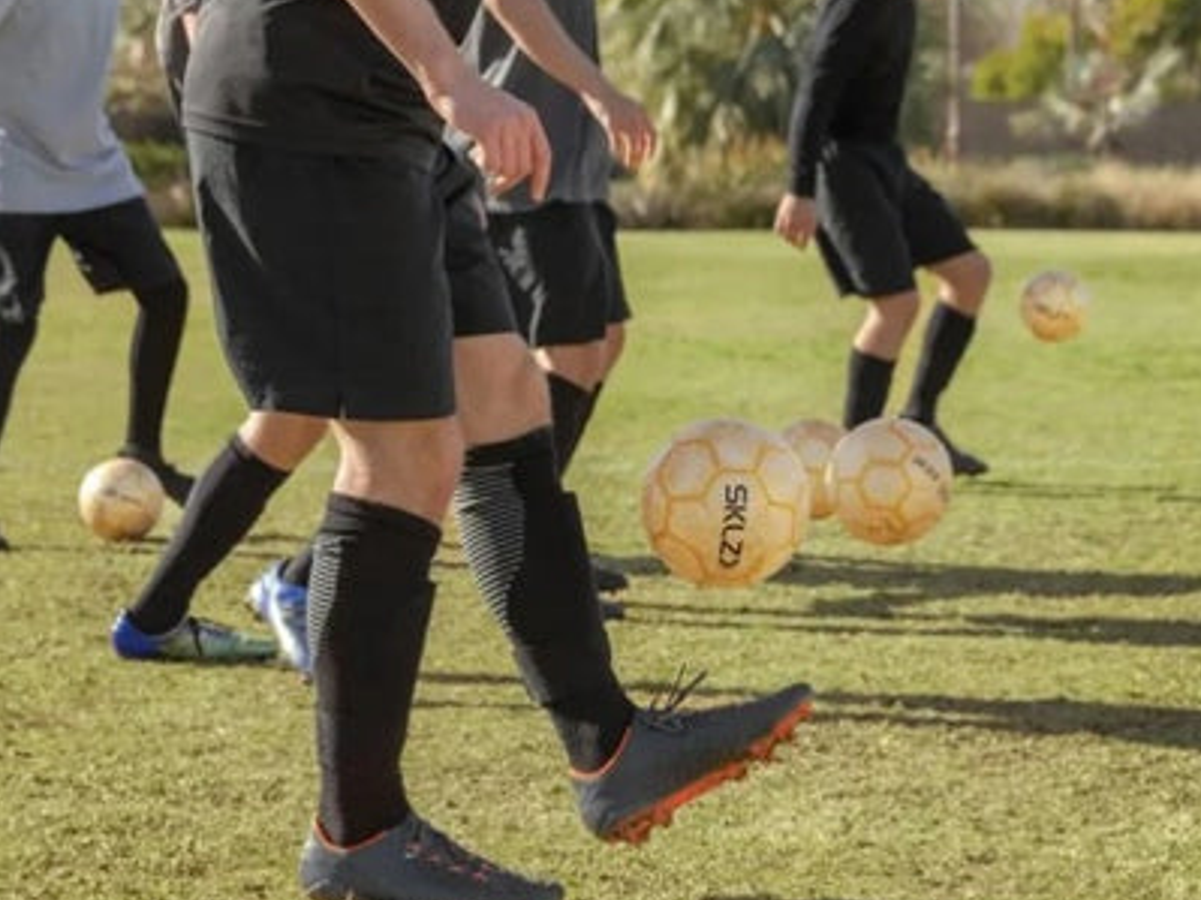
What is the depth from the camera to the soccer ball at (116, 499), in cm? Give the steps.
Opposite edges: (76, 498), (167, 498)
Actual span across the view ≈ 26.9 cm
Span in pixels = 167 - 76 = 91 px
Focal length ≈ 2610 px
Distance from the camera = focal length * actual span / span in pixels = 2610 * 26.9 / 91 = 771.5 cm
